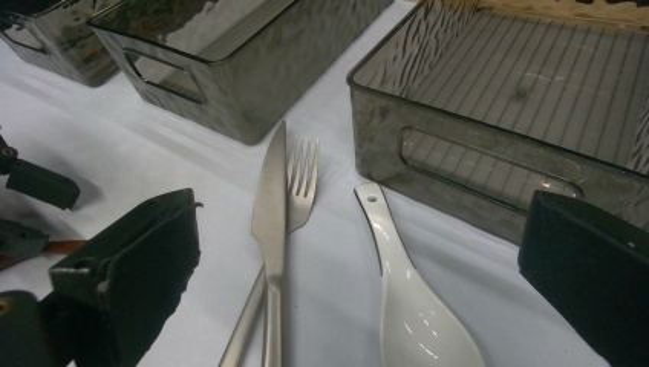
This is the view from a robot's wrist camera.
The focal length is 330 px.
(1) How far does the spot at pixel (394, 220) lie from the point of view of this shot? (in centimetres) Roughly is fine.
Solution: 21 centimetres
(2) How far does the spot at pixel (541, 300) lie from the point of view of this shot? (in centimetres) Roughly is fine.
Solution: 17 centimetres
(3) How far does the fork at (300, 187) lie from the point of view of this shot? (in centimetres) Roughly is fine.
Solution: 23 centimetres
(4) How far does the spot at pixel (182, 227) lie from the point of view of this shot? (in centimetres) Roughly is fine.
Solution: 8 centimetres
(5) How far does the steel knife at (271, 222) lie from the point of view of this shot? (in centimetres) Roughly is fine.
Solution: 21 centimetres
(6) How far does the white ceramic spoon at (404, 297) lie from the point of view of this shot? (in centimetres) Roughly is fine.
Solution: 17 centimetres
